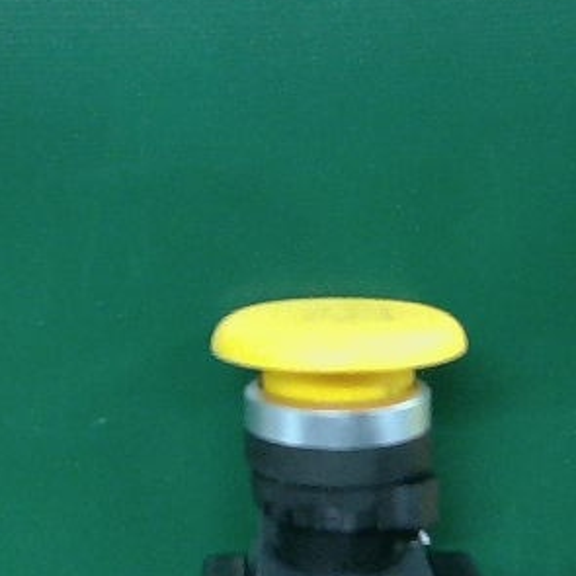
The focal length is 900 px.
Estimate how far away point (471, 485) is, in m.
0.162
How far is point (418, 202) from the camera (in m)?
0.156
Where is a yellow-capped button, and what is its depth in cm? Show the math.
Position in the image: (336, 350)
Edge pixels: (213, 352), (463, 352)
Apparent size = 463 - 213 = 250 px
True size: about 3.9 cm
Distance = focal length * true size / apparent size = 900 * 3.9 / 250 = 14.0 cm
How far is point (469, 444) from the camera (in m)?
0.161
